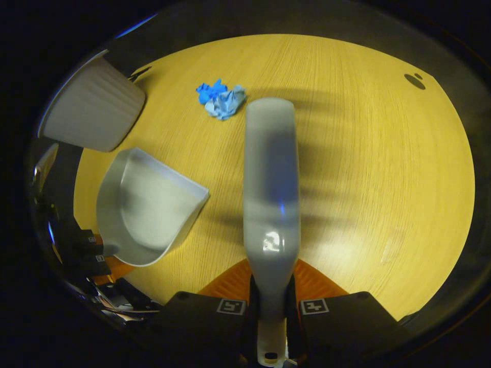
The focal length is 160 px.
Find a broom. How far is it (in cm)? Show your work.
Pixel: (270, 189)
Endpoints: (243, 232), (300, 232)
Apparent size = 300 - 243 = 57 px
Actual size ≈ 3.4 cm
Depth = focal length * actual size / apparent size = 160 * 3.4 / 57 = 9.5 cm
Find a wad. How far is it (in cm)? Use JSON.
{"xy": [222, 99], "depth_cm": 16.2}
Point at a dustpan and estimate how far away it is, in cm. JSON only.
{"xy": [148, 209], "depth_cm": 19.2}
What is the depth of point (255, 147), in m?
0.094
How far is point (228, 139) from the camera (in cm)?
18.1
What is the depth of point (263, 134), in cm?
9.4
